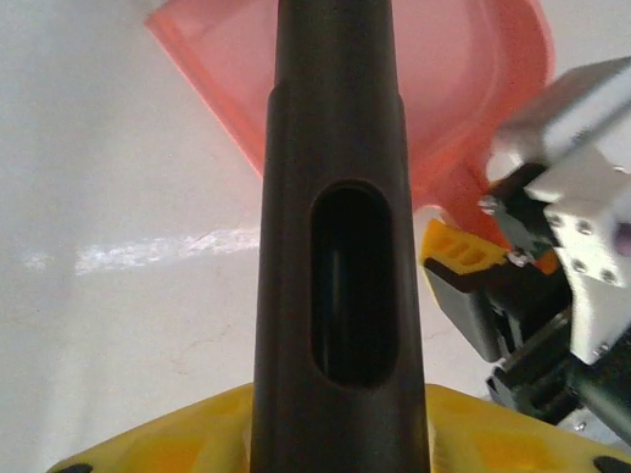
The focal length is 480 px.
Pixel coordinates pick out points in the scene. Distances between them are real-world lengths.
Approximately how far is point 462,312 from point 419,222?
6.4cm

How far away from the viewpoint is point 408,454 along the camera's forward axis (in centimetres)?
6.4

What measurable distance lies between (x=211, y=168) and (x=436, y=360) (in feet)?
0.663

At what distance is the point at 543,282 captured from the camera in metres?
0.166

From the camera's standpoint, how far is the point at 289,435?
63mm

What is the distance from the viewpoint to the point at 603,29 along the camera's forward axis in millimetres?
254

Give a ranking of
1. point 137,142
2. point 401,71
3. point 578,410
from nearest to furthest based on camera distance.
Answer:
point 578,410, point 137,142, point 401,71

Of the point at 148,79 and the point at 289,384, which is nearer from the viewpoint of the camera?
the point at 289,384

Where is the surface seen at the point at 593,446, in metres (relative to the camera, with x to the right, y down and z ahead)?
(0.040, 0.030, 0.067)

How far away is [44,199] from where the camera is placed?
0.191 metres

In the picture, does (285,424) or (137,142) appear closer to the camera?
(285,424)

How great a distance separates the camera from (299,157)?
7.3cm

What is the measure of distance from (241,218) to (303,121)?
0.154 m

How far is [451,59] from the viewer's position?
228mm

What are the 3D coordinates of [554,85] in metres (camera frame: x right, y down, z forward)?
(0.069, -0.044, 0.135)

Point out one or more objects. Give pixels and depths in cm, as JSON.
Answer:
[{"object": "dark brush handle", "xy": [334, 183], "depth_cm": 7.0}]

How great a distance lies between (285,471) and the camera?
6.2cm

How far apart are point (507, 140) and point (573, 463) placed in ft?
0.291
